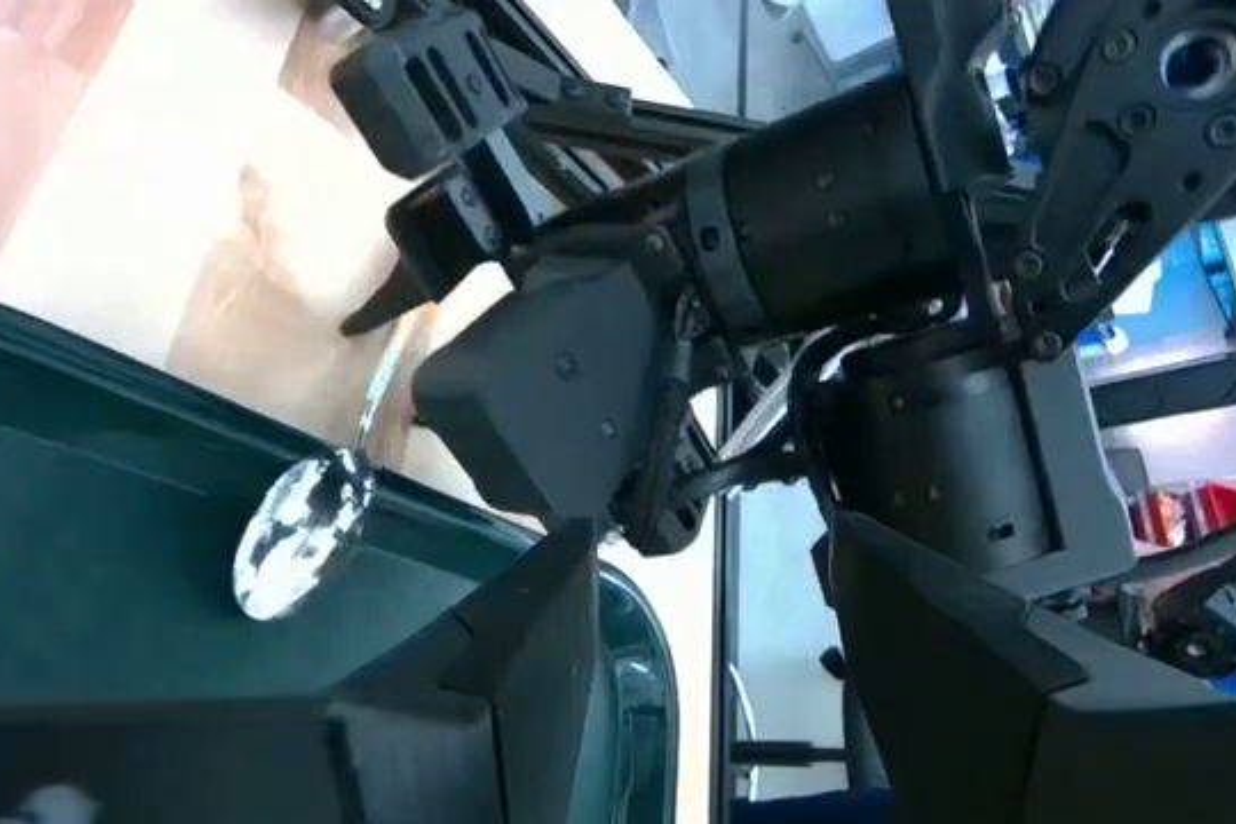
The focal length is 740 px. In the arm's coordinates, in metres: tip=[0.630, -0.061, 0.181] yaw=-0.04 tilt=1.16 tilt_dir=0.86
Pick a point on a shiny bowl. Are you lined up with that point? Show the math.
Shiny bowl: at (291, 534)
Spot straight below the gripper: (156, 652)
Error right in the image ~ 0.018 m
Error up in the image ~ 0.034 m
Image right, in the arm's axes = (cos(yaw), sin(yaw)) = (cos(-0.04), sin(-0.04)) = (0.999, -0.040)
Image up, in the arm's axes = (-sin(yaw), cos(yaw)) = (0.040, 0.999)
Move = error right * image right + error up * image up = 0.018 * (0.999, -0.040) + 0.034 * (0.040, 0.999) = (0.019, 0.033) m
Goal = tip + move = (0.630, -0.061) + (0.019, 0.033) = (0.649, -0.028) m
Distance to move = sqrt(0.019**2 + 0.033**2) = 0.038 m
Lined up (within 0.02 m)? 0.038 >= 0.02, so no
